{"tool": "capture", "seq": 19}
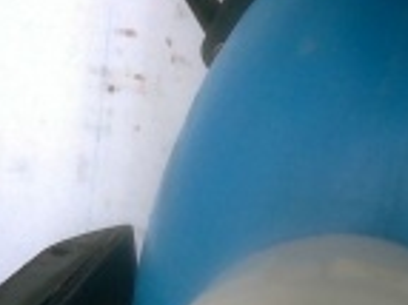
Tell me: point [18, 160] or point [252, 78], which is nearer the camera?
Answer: point [252, 78]
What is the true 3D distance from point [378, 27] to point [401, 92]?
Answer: 11 mm
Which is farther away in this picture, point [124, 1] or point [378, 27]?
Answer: point [124, 1]
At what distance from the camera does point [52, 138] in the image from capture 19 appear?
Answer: 382 mm
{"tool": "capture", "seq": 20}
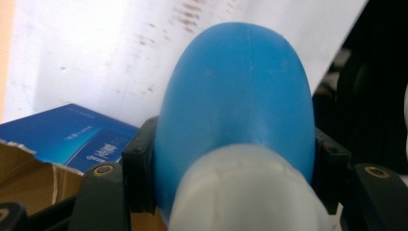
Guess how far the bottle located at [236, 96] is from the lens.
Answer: 71 mm
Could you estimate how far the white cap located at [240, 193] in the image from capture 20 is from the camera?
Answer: 52 mm
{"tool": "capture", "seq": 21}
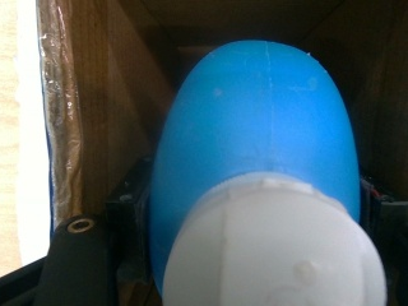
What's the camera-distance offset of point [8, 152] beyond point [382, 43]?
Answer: 175 mm
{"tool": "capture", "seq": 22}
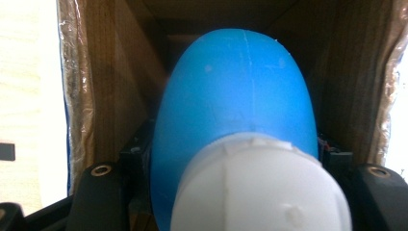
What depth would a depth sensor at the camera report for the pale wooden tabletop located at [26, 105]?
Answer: 243 mm
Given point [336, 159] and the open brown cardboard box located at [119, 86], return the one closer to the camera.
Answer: point [336, 159]
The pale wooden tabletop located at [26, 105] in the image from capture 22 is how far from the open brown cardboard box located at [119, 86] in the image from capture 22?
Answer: 227 mm
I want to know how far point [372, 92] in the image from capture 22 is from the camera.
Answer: 70 mm
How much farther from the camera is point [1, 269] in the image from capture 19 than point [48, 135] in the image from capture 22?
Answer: 161 mm
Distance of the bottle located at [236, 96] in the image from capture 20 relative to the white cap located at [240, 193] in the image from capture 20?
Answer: 32 mm
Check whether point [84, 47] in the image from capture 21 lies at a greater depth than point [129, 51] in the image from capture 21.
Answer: no
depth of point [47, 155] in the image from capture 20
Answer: 233 mm
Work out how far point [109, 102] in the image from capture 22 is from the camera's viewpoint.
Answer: 84 mm
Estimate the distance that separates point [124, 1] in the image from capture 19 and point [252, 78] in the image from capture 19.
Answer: 288 mm
